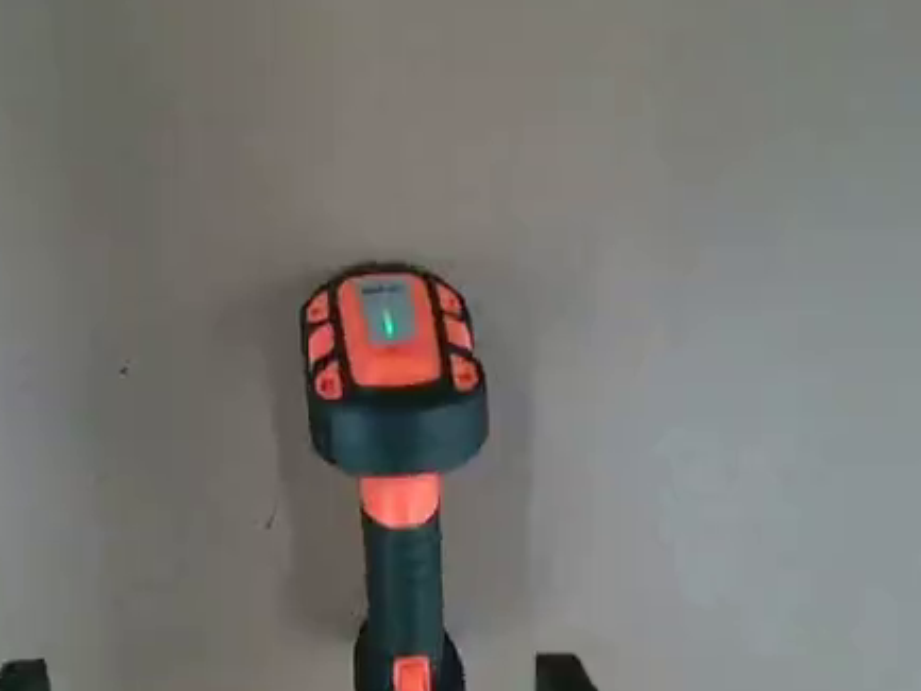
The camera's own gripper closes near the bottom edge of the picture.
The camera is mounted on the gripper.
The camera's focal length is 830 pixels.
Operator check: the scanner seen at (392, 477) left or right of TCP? right
